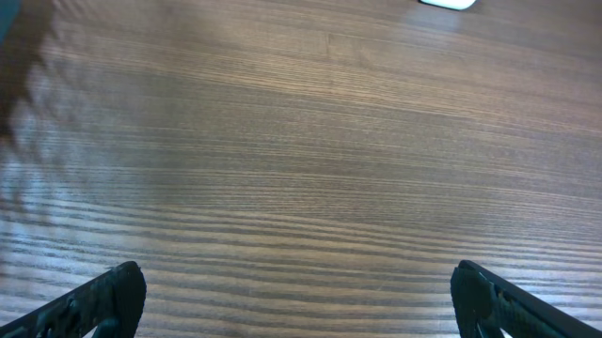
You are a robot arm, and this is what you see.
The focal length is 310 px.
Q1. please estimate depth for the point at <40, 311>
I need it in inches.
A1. 2.5

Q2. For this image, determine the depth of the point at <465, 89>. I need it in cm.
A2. 33.3

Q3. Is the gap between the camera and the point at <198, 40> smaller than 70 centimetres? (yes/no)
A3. Yes

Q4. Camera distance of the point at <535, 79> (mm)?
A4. 373

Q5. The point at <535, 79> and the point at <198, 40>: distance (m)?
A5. 0.397

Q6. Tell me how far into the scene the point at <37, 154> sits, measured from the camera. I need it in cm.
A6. 20.0

